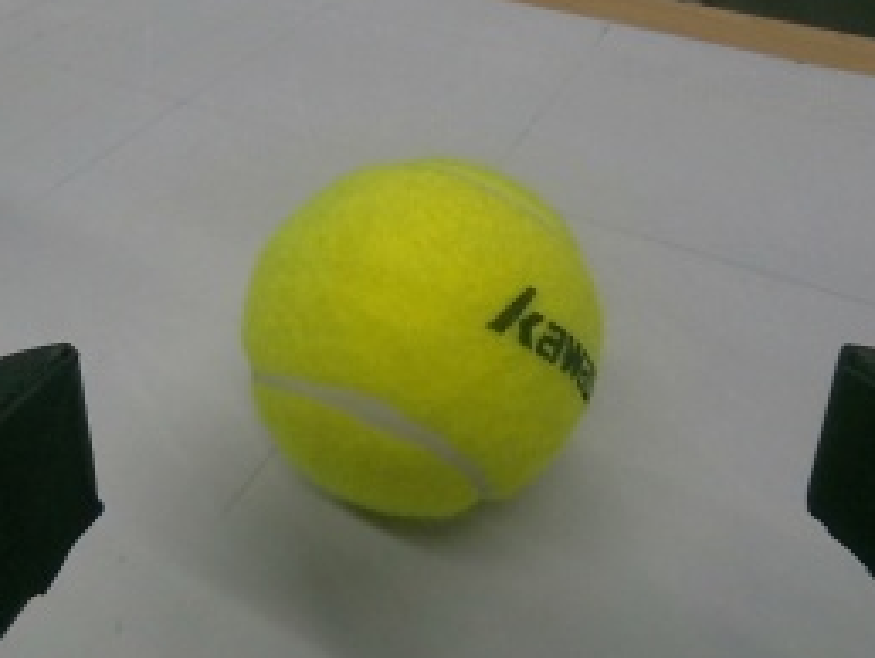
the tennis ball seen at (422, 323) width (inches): 2.3
